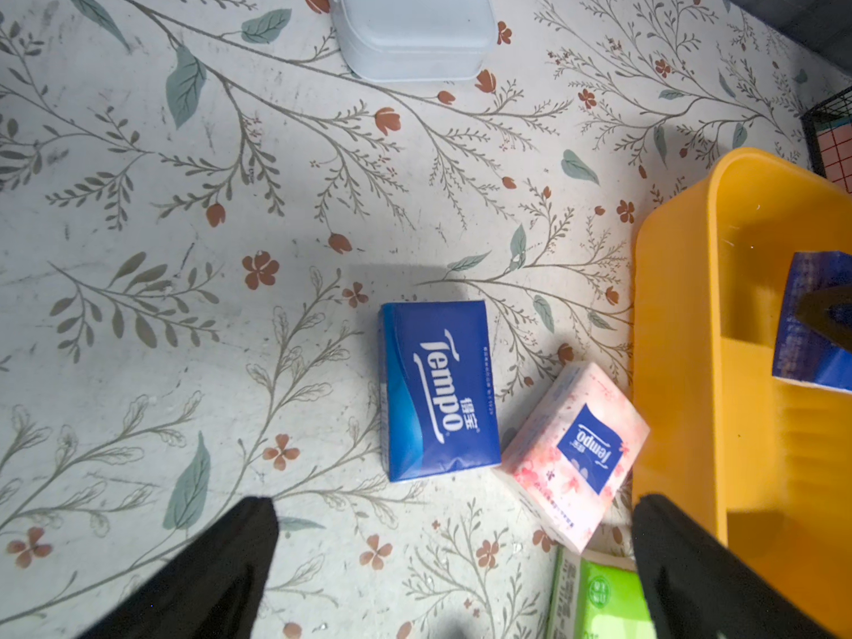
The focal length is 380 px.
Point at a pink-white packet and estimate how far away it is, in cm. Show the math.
Pixel: (574, 453)
Edges: (534, 512), (621, 391)
Size in the image = sqrt((621 - 534)^2 + (512 - 391)^2) = 149 px
Real size ≈ 7.4 cm
Distance from the camera = focal length * real size / size in the image = 380 * 7.4 / 149 = 18.9 cm
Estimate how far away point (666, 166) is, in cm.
28.9
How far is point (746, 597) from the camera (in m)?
0.06
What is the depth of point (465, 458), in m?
0.17
